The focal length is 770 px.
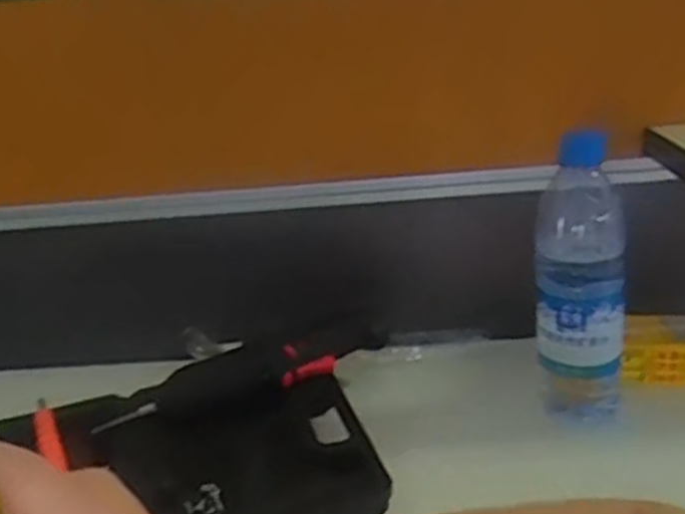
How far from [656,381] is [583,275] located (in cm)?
14.6

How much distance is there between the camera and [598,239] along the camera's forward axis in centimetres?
55.8

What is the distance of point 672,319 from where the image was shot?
633mm

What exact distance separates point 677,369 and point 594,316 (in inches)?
4.69

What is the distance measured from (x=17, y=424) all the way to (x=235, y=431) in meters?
0.182

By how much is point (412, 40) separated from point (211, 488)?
0.496 meters

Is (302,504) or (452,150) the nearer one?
(302,504)

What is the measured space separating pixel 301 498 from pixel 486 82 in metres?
0.448

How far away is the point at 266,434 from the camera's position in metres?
0.584

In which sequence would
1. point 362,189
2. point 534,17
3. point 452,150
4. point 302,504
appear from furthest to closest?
point 452,150
point 362,189
point 534,17
point 302,504

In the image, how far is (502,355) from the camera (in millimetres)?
693

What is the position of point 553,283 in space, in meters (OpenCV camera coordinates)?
(0.153, 0.019, 0.551)

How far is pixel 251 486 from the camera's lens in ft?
1.809

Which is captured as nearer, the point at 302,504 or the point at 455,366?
the point at 302,504

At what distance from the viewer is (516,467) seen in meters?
0.562

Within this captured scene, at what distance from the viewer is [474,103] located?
81.5 cm

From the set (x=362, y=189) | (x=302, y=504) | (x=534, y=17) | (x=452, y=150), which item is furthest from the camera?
(x=452, y=150)

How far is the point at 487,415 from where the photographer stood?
2.046 feet

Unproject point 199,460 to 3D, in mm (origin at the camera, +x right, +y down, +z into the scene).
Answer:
(-105, 149, 571)

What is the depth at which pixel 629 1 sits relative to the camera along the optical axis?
0.492 m

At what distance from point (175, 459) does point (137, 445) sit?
0.102ft

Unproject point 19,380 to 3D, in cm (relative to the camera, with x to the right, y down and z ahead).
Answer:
(-30.2, 11.6, 73.2)

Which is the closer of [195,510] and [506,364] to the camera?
[195,510]
